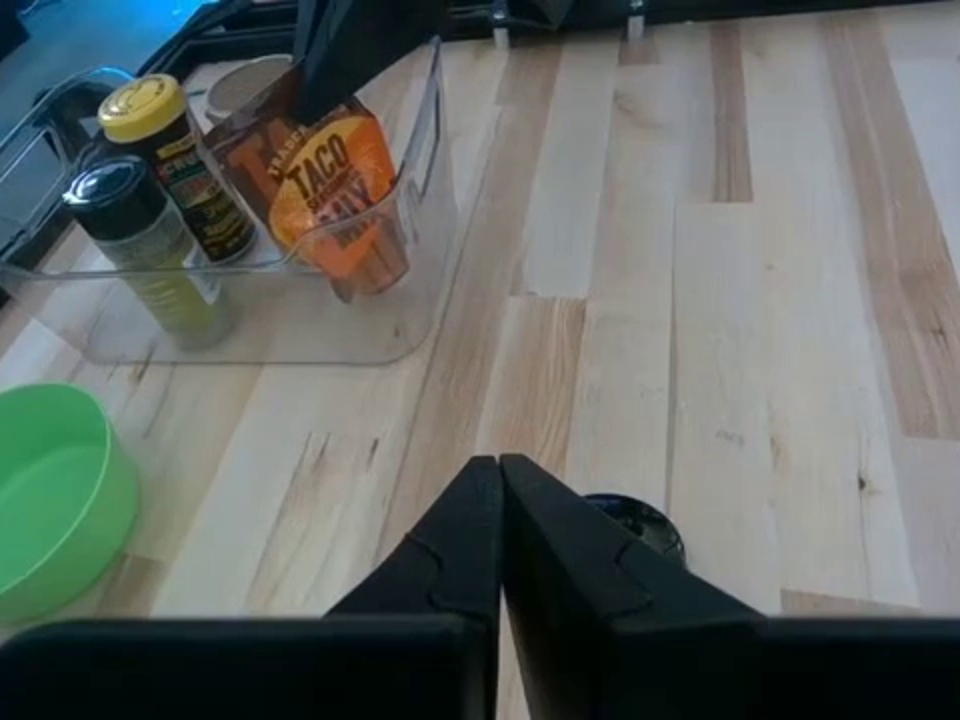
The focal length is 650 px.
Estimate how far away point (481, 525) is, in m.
0.08
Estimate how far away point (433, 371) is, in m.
0.34
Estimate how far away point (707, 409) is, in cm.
29.9
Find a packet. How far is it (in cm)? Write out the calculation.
Position in the image: (311, 171)
Opposite edges: (258, 94), (401, 274)
Size in pixels = √((401 − 258)² + (274 − 94)²) = 230 px
True size ≈ 10.2 cm
Distance = focal length × true size / size in pixels = 650 × 10.2 / 230 = 28.8 cm
